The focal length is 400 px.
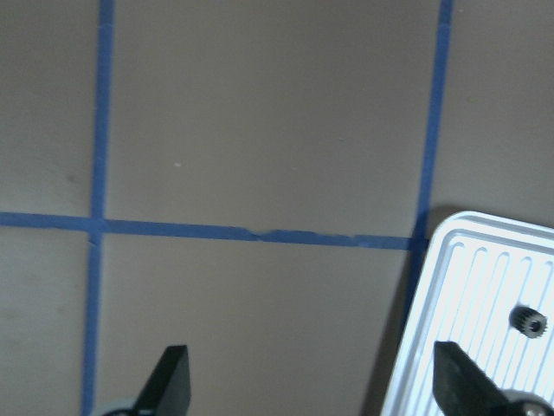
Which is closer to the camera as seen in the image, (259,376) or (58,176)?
(58,176)

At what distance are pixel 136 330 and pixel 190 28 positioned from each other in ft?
0.720

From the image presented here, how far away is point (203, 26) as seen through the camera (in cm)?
27.6

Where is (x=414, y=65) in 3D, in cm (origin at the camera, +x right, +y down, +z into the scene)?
(9.9, -10.4, 29.3)

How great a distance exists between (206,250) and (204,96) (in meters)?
0.110

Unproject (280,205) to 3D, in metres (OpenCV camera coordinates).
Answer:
(0.002, -0.002, 0.297)

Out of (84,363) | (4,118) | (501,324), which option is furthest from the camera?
(501,324)

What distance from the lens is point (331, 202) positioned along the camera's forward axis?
0.986ft

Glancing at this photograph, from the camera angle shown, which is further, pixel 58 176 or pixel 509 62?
pixel 509 62

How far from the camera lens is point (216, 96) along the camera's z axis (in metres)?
0.282

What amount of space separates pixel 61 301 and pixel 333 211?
0.208 metres

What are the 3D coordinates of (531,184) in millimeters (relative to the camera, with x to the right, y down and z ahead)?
(199, -19, 315)

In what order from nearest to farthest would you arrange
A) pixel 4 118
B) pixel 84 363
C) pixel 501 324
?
pixel 4 118, pixel 84 363, pixel 501 324

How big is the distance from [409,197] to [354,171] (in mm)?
48

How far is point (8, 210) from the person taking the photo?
0.915 feet

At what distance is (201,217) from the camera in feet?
0.959

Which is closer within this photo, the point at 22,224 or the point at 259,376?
the point at 22,224

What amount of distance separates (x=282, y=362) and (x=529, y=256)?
21.3 centimetres

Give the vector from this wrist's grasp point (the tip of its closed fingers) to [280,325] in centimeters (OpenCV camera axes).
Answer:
(-1.1, 3.2, 14.9)

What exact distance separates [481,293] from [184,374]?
0.266 m

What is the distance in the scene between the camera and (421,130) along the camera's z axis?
0.985 feet

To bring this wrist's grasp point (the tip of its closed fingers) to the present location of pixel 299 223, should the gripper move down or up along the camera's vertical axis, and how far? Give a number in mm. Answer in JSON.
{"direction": "up", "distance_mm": 46}

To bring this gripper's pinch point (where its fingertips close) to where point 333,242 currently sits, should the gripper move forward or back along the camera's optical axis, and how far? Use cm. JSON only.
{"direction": "forward", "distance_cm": 14.4}

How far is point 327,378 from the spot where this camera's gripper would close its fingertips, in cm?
17.8

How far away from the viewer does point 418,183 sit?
0.305 m

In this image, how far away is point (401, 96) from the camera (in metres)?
0.295

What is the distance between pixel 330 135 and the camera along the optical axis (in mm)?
294
